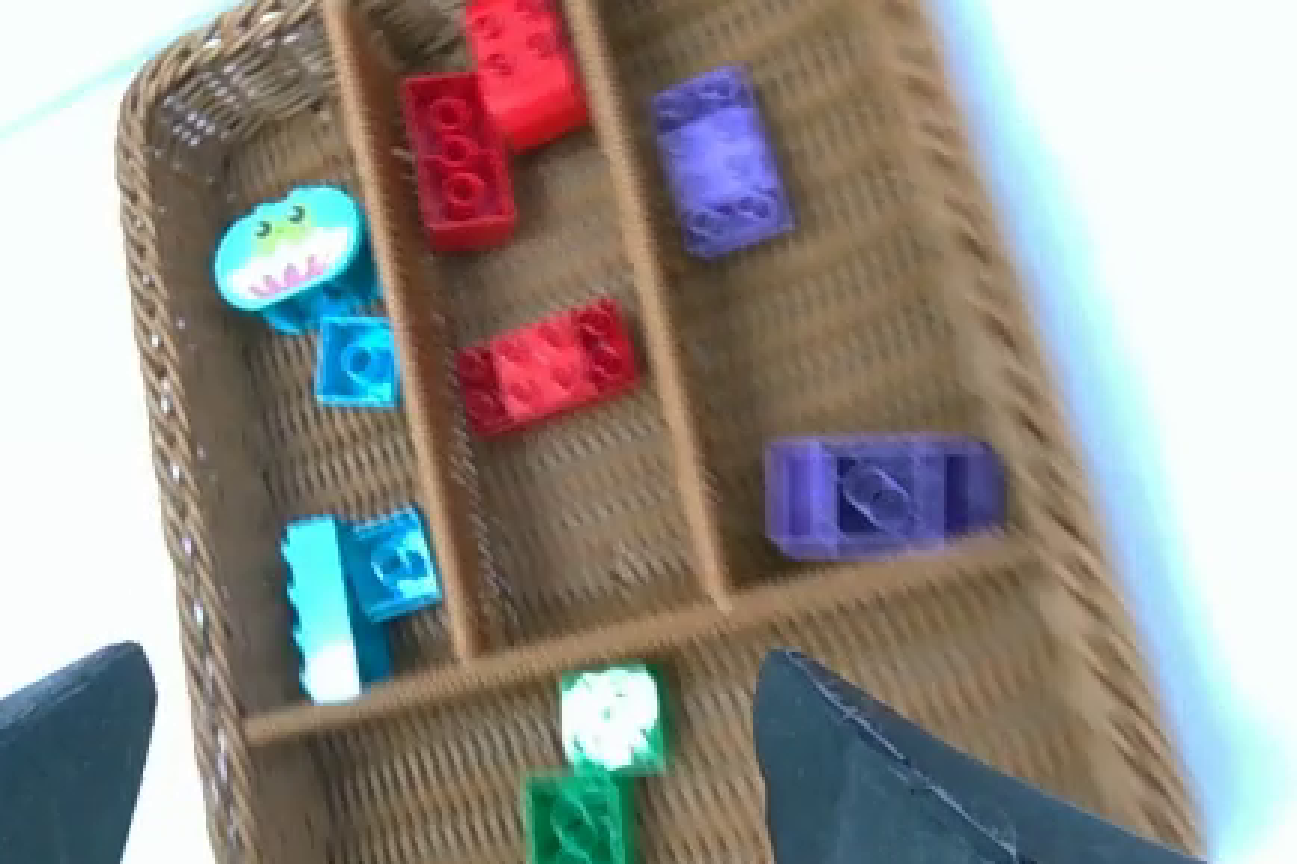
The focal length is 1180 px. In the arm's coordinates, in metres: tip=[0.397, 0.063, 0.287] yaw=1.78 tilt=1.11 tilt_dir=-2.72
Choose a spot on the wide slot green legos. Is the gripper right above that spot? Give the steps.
Wide slot green legos: pixel (581, 844)
Going straight down, the gripper lands at: (801, 728)
Offset right in the image ≈ -0.069 m
Offset up in the image ≈ -0.038 m
Image right, in the arm's axes = (cos(yaw), sin(yaw)) = (cos(1.78), sin(1.78)) = (-0.208, 0.978)
Image up, in the arm's axes = (-sin(yaw), cos(yaw)) = (-0.978, -0.208)
Move = offset right × image right + offset up × image up = -0.069 × (-0.208, 0.978) + (-0.038) × (-0.978, -0.208) = (0.052, -0.060) m
New position = tip + move = (0.397, 0.063) + (0.052, -0.060) = (0.449, 0.003) m
Length of the move = √(0.052² + (-0.060)²) = 0.079 m
Lined up (within 0.02 m)? 0.079 ≥ 0.02, so no
